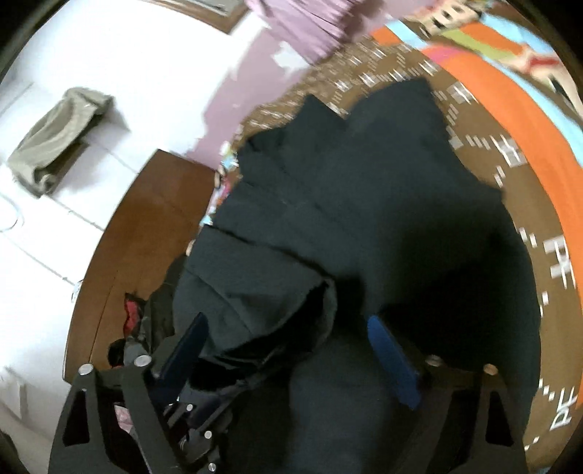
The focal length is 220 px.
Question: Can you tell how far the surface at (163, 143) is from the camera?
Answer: I'd estimate 121.4 cm.

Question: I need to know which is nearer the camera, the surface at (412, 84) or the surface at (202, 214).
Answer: Going with the surface at (412, 84).

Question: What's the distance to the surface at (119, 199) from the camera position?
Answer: The surface at (119, 199) sits about 100.6 cm away.

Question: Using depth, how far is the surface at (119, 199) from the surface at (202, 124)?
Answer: Straight line: 66.6 cm.

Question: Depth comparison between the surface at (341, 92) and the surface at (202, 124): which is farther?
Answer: That's the surface at (202, 124).

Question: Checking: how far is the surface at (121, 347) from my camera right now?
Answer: About 63.8 cm.

